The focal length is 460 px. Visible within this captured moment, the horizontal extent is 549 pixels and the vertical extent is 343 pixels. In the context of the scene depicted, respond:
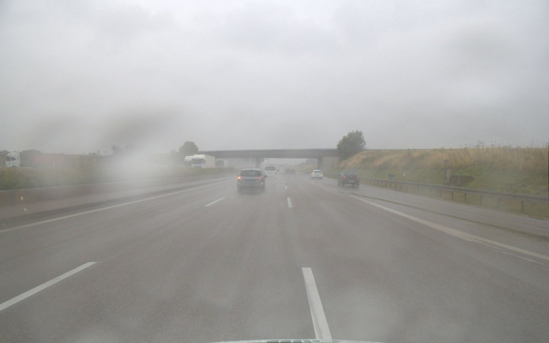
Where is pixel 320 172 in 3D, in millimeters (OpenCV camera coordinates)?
(6606, 543, 73583)

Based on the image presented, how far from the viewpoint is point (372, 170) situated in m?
72.4

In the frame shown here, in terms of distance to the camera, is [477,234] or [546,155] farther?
[546,155]

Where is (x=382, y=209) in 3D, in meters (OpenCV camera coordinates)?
(4.03, 1.49, 17.94)

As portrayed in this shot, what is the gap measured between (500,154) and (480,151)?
408 cm

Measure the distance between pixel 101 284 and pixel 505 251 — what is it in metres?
7.12

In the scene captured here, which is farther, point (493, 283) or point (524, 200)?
point (524, 200)

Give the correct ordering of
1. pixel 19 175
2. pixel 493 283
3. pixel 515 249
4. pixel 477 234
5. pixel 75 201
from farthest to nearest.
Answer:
pixel 75 201, pixel 19 175, pixel 477 234, pixel 515 249, pixel 493 283

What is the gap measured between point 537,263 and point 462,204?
53.3ft

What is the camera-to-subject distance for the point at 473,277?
6.53 m

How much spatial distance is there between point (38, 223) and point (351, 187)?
107 ft

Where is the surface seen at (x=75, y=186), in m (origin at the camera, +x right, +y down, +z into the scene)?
(-7.94, 0.67, 18.04)

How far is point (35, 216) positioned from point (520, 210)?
19056 mm

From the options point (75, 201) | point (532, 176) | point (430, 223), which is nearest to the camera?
point (430, 223)

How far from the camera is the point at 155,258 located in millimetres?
7650

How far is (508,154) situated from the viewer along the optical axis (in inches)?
1358

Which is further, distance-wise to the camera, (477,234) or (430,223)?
(430,223)

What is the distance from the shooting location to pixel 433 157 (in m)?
49.3

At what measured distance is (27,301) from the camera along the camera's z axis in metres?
5.27

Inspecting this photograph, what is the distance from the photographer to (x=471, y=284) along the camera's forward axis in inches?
242

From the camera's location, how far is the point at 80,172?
20148 millimetres

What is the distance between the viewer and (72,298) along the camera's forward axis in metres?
5.44

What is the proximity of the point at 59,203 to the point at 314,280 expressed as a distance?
12888 millimetres
